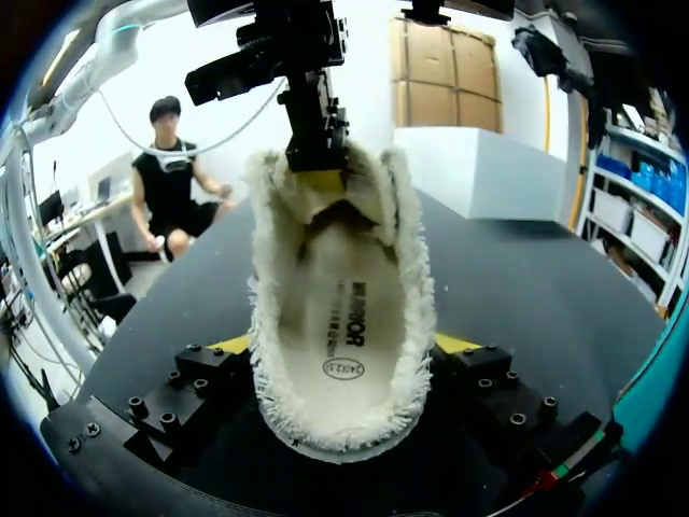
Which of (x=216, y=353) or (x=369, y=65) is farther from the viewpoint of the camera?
(x=369, y=65)

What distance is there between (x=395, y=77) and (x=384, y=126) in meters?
0.355

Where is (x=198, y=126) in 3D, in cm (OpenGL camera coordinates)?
(-102.9, 90.0, -116.9)

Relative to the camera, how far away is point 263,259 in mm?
97

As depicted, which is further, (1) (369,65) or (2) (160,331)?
(1) (369,65)

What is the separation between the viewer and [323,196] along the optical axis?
145mm

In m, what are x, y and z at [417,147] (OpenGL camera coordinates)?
(0.158, 0.238, -0.448)

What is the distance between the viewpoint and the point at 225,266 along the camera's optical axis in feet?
0.667

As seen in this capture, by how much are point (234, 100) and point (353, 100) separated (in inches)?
31.26

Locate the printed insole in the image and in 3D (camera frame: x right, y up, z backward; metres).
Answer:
(338,322), at (-0.003, -0.033, -0.108)

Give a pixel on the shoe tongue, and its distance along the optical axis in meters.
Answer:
[322, 203], 0.146 meters

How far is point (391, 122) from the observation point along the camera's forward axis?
50.16 inches

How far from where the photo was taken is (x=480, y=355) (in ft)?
0.227

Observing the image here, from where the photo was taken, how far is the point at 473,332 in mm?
128

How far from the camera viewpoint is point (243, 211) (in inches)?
14.36

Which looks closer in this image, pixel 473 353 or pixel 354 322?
pixel 473 353

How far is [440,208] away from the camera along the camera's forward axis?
35.5 centimetres

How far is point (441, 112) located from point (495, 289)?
1.410 m

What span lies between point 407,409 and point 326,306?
66mm
